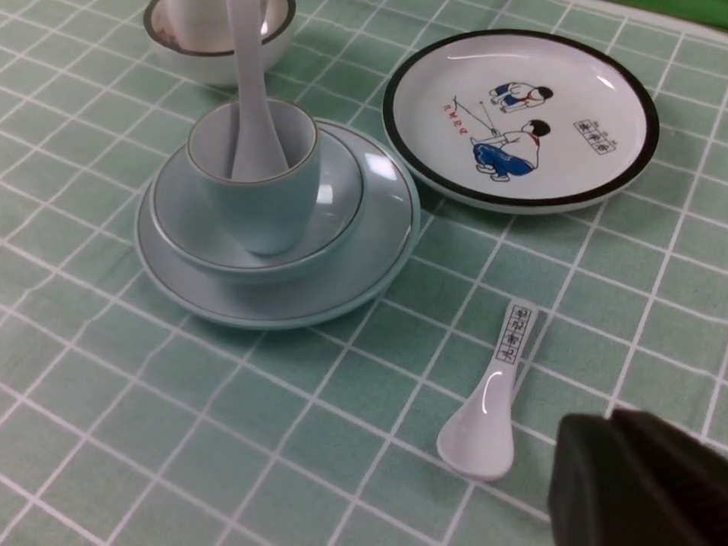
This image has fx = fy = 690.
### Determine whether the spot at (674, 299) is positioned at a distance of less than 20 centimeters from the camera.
Nope

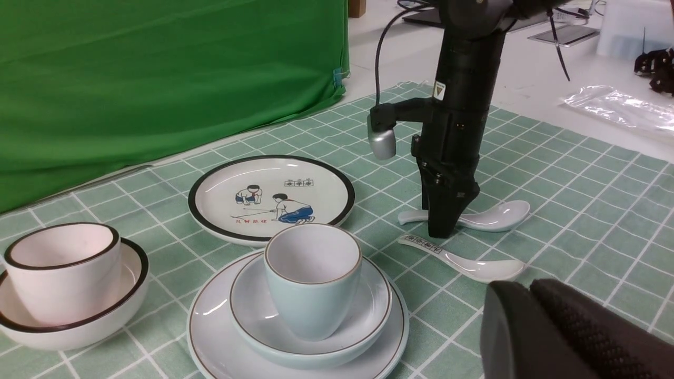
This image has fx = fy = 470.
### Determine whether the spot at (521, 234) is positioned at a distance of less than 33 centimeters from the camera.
Nope

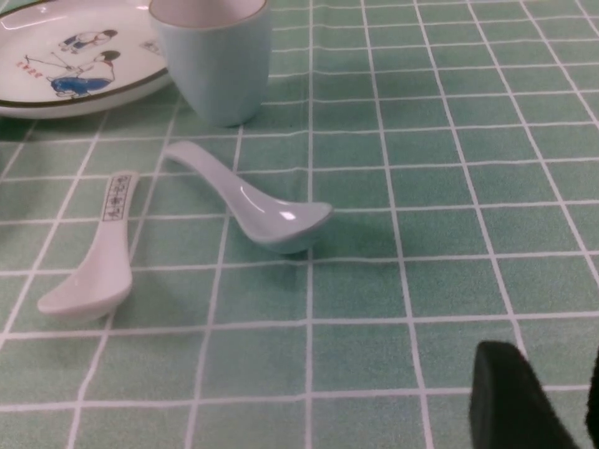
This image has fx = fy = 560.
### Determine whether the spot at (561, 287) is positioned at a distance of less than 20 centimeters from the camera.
Nope

